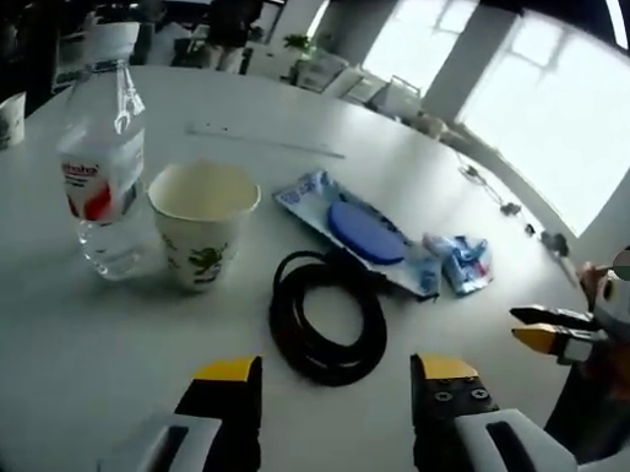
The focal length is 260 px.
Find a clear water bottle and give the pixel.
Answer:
[103, 173]

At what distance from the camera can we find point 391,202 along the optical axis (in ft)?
1.390

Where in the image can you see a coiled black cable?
(326,318)

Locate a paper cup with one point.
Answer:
(204,220)

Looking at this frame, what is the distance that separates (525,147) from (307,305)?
2508mm

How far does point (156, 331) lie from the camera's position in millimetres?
150

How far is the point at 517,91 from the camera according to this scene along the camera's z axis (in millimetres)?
1604

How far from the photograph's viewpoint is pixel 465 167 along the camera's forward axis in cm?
106.2

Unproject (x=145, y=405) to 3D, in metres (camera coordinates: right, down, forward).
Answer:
(-0.109, 0.103, 0.110)

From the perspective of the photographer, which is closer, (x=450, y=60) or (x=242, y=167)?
(x=242, y=167)

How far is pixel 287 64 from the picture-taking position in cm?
263.3

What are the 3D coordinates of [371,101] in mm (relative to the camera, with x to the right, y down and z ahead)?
(539, -1328, 2261)

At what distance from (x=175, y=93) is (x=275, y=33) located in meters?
5.131

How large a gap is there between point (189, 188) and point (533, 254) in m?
0.947

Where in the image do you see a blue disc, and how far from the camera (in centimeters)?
[368,227], 31.6 centimeters

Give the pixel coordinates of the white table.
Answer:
(22,351)

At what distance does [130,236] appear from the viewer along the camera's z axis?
0.147 meters

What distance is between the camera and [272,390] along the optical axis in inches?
6.01

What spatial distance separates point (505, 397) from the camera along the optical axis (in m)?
0.199

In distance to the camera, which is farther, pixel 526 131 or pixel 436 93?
pixel 436 93

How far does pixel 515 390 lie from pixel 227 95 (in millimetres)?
807

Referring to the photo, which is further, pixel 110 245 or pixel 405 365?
pixel 405 365
